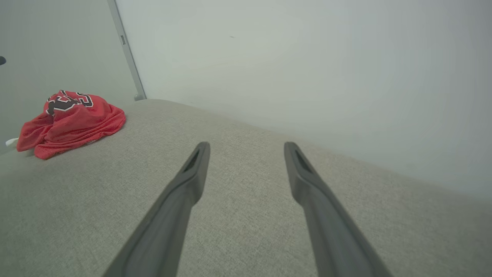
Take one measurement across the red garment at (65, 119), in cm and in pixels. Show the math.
Actual size ~ 11.2 cm
Endpoints: (56, 93), (76, 147)
Size in the image = sqrt((76 - 56)**2 + (147 - 93)**2) = 58 px
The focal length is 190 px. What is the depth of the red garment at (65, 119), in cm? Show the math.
Distance = focal length * actual size / size in the image = 190 * 11.2 / 58 = 36.7 cm
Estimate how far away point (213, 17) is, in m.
0.547
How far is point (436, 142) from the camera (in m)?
0.380
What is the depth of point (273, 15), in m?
0.454
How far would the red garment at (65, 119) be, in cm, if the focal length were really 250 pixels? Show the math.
Distance = focal length * actual size / size in the image = 250 * 11.2 / 58 = 48.3 cm
